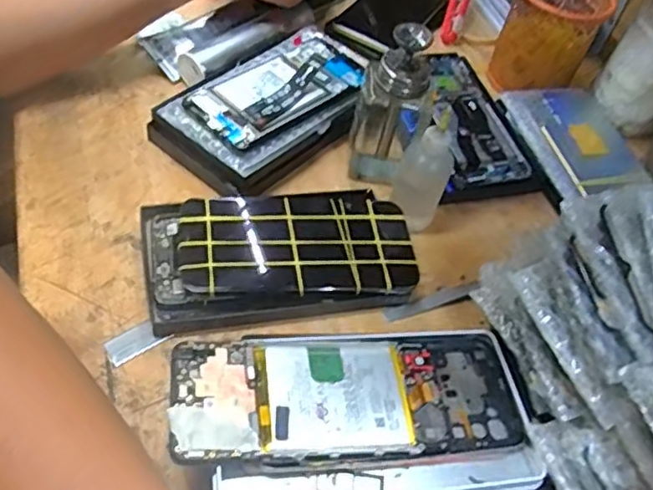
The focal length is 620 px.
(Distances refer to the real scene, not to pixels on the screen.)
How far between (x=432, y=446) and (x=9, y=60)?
404mm

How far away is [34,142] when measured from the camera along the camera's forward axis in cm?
48.2

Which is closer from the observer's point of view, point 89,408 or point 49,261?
point 89,408

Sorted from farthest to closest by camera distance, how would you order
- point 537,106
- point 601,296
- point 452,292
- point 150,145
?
point 537,106 → point 150,145 → point 452,292 → point 601,296

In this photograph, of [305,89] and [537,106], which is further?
[537,106]

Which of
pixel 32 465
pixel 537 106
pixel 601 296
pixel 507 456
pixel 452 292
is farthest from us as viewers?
pixel 537 106

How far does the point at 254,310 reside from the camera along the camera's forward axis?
40.3cm

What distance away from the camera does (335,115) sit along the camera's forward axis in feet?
1.674

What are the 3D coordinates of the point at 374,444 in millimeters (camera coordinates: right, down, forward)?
(27, 109, 342)

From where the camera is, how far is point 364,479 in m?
0.342

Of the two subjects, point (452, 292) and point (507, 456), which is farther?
point (452, 292)

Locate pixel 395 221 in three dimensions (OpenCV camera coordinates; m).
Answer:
(0.050, -0.017, 0.452)

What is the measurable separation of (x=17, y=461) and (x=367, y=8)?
563 mm

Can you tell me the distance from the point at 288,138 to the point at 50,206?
179 mm

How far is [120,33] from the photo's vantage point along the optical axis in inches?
19.71

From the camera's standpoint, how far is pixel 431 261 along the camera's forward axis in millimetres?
463

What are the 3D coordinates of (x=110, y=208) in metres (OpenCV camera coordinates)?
(-0.156, -0.026, 0.451)

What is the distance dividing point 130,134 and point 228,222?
13.6cm

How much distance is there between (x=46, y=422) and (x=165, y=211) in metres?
0.248

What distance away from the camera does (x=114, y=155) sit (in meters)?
0.480

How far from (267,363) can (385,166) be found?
21.2 centimetres

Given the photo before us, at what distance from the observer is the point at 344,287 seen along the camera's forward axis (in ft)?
1.357

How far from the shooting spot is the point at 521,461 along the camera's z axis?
0.364m
